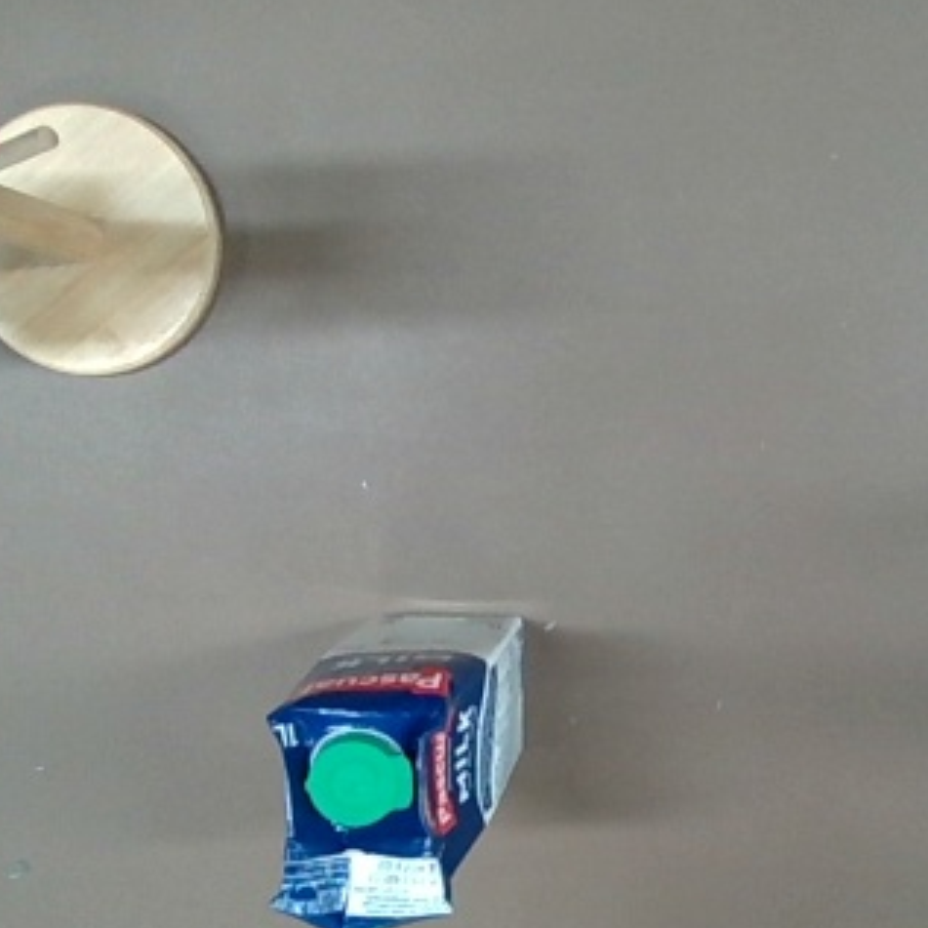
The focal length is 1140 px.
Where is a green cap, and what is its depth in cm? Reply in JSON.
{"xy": [361, 777], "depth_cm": 38.1}
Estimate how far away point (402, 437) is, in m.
0.56
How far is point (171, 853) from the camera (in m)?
0.59
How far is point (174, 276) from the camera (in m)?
0.54
